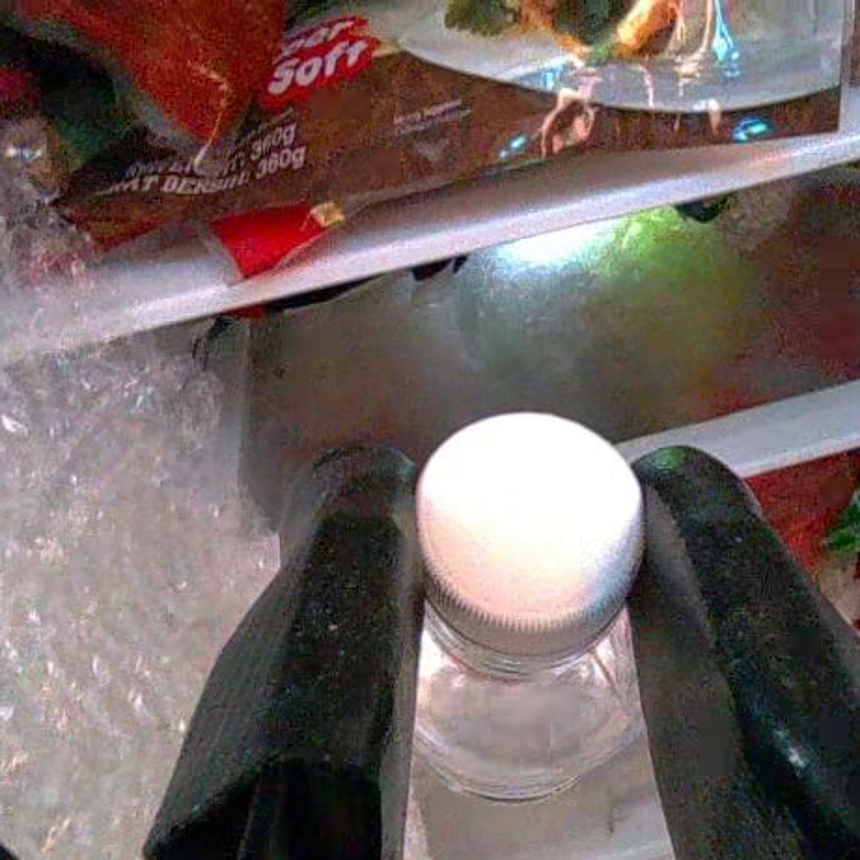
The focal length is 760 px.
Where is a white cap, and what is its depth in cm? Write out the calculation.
Position in the image: (528, 502)
Opposite edges: (528, 413), (528, 655)
Size in pixels = 655 - 413 = 242 px
True size: about 3.0 cm
Depth = focal length * true size / size in pixels = 760 * 3.0 / 242 = 9.4 cm
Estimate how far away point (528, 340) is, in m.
0.405
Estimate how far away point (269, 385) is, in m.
0.399
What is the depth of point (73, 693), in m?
0.134
